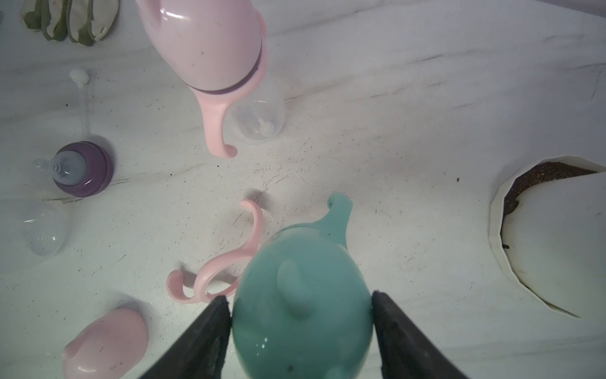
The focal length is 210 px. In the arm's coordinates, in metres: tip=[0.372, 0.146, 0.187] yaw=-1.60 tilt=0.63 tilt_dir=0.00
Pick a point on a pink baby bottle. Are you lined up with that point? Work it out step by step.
Pink baby bottle: pixel (207, 36)
Spot straight below the gripper: (300, 306)
Offset right in the picture ≈ -0.052 m
Offset up in the picture ≈ 0.128 m
Picture right, in the arm's axes = (cos(yaw), sin(yaw)) = (cos(-1.60), sin(-1.60)) = (-0.029, -1.000)
Picture up, in the arm's axes = (-sin(yaw), cos(yaw)) = (1.000, -0.029)
Move = offset right · picture right + offset up · picture up = -0.052 · (-0.029, -1.000) + 0.128 · (1.000, -0.029) = (0.130, 0.048) m
Goal = tip + move = (0.372, 0.146) + (0.130, 0.048) = (0.502, 0.194) m
Distance to move = √(0.130² + 0.048²) = 0.139 m
Lined up (within 0.02 m)? 0.139 ≥ 0.02, so no
